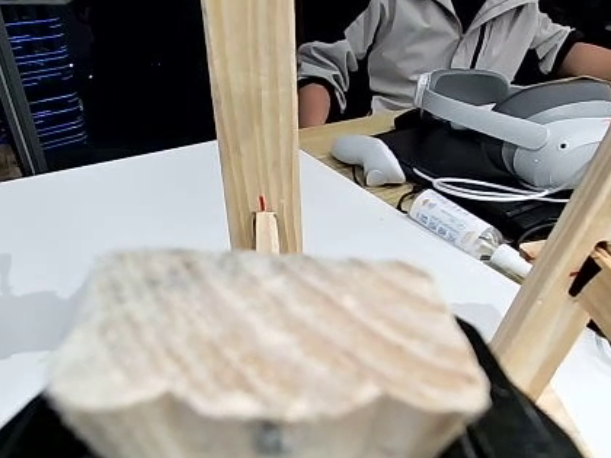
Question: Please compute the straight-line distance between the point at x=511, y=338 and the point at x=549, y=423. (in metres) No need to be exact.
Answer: 0.17 m

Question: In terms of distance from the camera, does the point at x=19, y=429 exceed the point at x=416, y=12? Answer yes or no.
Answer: No

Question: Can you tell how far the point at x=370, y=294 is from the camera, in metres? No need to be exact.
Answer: 0.06 m

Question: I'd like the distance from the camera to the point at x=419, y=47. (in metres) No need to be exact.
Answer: 1.04 m

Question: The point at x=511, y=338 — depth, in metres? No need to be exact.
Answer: 0.21 m

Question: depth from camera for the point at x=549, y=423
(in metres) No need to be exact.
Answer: 0.06 m

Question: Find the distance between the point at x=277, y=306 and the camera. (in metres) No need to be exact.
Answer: 0.06 m

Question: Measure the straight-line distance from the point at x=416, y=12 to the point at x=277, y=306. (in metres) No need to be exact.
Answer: 1.08 m

